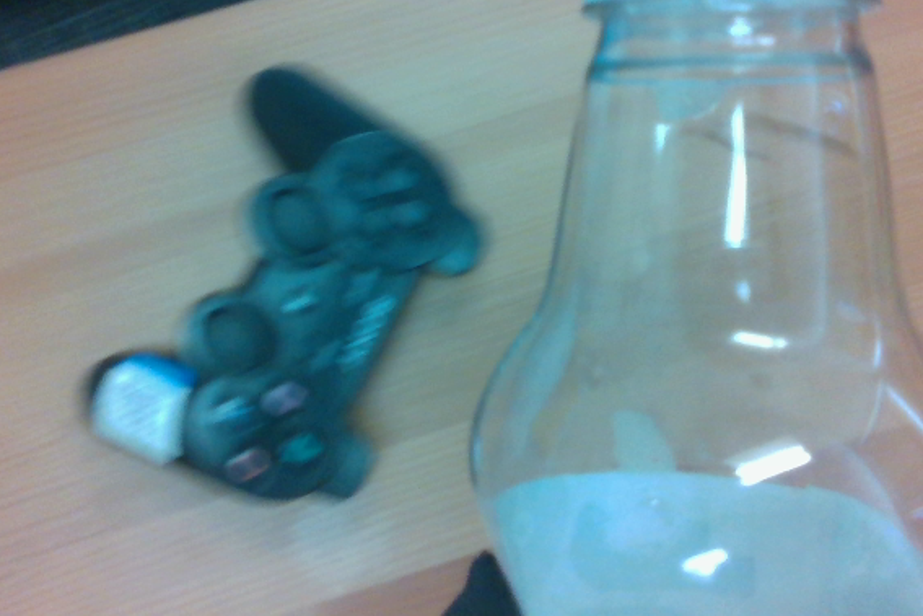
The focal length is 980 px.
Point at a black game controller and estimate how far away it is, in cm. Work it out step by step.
Location: (279, 351)
Edges: (204, 471), (390, 129)
Size in the image = √((390 − 204)² + (471 − 129)²) = 389 px
Physical size ≈ 12.1 cm
Depth = focal length × physical size ÷ size in the image = 980 × 12.1 ÷ 389 = 30.5 cm
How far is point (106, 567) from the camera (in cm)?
33.1
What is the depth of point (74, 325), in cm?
33.7
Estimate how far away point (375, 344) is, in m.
0.322
